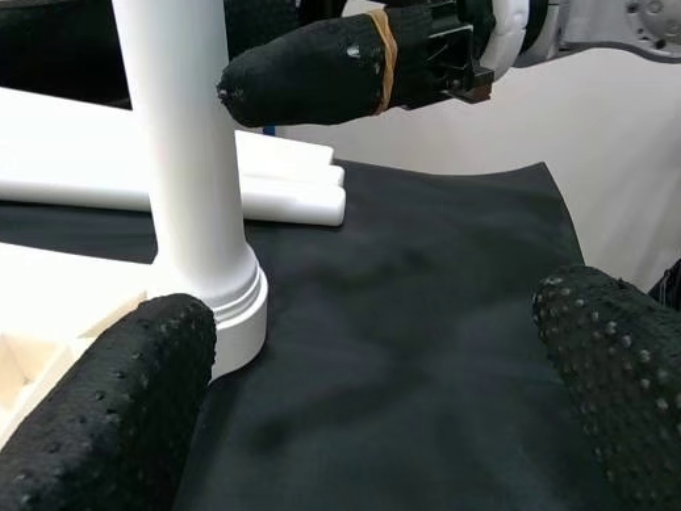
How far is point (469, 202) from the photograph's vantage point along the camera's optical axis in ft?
1.431

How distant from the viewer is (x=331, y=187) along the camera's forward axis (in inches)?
15.67

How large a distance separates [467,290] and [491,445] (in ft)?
0.374

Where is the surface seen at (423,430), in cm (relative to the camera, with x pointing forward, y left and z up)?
(26.4, -4.0, -8.6)

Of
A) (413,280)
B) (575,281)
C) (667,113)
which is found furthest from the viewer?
(667,113)

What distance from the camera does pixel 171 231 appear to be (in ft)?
0.784

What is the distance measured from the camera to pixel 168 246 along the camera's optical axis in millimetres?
245

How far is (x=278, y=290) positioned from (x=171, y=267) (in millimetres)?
98

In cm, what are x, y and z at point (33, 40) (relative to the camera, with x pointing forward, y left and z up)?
(50.7, 29.0, 20.4)

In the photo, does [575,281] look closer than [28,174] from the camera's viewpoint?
Yes

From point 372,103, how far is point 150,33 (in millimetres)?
81

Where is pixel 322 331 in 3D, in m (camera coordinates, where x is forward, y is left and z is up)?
(0.314, 0.011, -0.044)

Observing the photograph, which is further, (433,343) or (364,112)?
(433,343)

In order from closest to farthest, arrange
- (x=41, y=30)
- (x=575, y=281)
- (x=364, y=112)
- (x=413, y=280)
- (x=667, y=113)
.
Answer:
(x=575, y=281), (x=364, y=112), (x=413, y=280), (x=41, y=30), (x=667, y=113)

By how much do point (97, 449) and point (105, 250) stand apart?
1.068 ft

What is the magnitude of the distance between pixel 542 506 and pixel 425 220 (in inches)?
8.91

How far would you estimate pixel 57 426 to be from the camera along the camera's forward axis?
0.202 feet

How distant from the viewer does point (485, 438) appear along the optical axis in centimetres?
26.1

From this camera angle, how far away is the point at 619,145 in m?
0.863

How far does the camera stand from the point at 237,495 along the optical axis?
0.233m

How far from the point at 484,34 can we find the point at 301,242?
204mm

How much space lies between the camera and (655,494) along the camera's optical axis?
0.231ft

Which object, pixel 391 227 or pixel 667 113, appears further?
pixel 667 113
